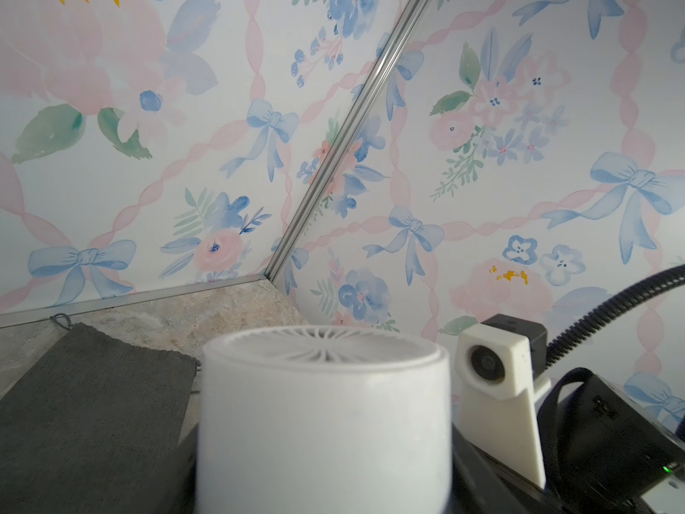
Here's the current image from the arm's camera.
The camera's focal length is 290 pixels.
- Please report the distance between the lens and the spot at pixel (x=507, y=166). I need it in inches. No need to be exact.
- Approx. 25 in.
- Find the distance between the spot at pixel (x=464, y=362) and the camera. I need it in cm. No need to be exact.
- Approx. 16 cm.
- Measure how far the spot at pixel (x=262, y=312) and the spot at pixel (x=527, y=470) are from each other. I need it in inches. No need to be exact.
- Approx. 25 in.
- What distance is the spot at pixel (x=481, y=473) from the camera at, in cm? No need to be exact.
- Approx. 7 cm.
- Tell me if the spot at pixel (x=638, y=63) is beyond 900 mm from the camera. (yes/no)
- No.
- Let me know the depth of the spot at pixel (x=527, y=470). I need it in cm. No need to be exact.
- Approx. 16 cm.
